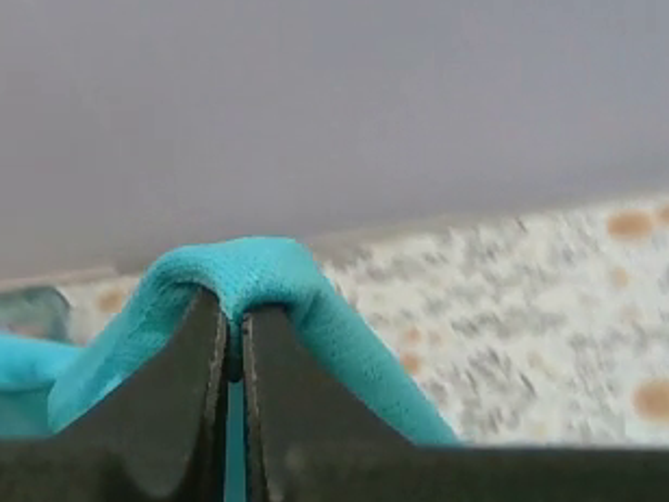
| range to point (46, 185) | 104.0 centimetres |
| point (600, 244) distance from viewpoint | 84.7 centimetres |
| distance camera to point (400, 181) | 94.2 centimetres |
